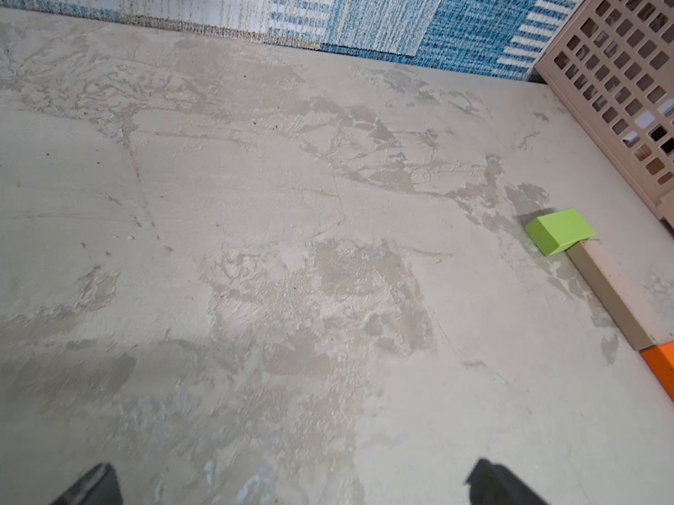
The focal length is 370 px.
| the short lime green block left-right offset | Right: 21 cm. |
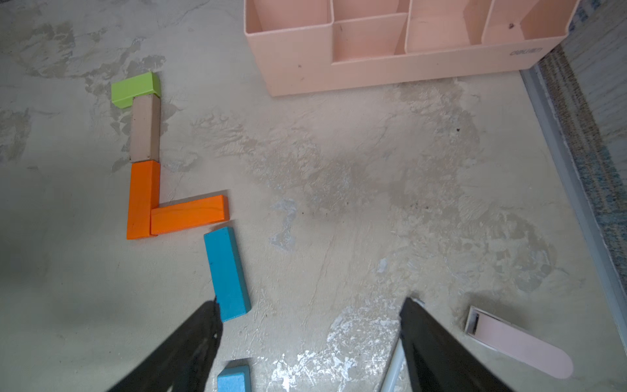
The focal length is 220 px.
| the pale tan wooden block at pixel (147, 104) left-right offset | Left: 22 cm. |
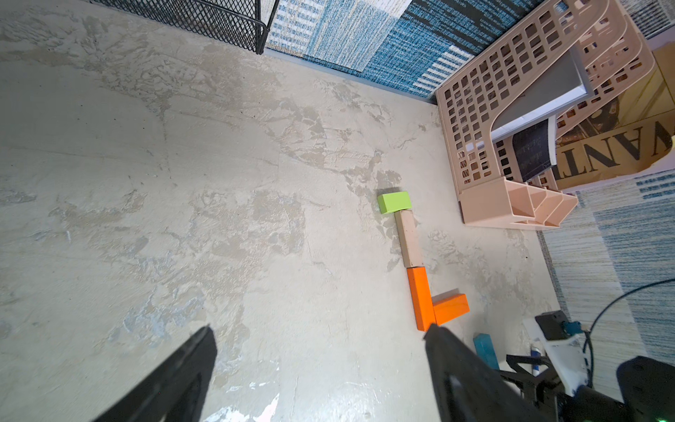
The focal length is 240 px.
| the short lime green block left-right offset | Right: 11 cm. |
